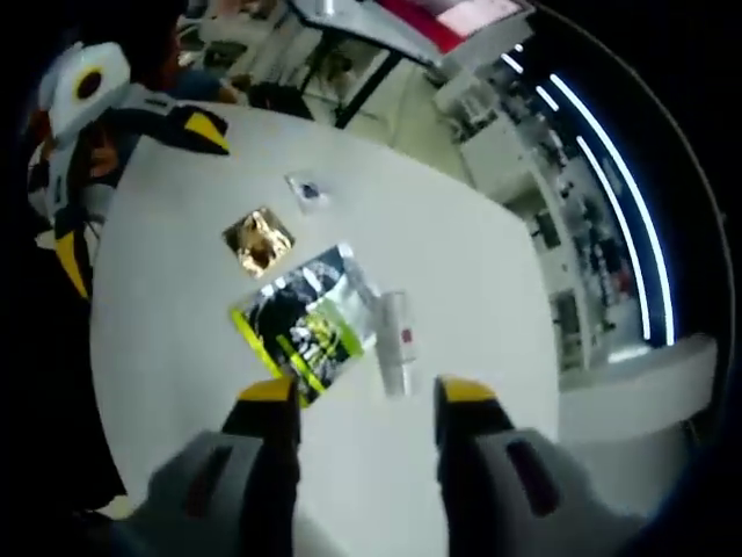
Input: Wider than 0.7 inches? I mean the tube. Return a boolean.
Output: true
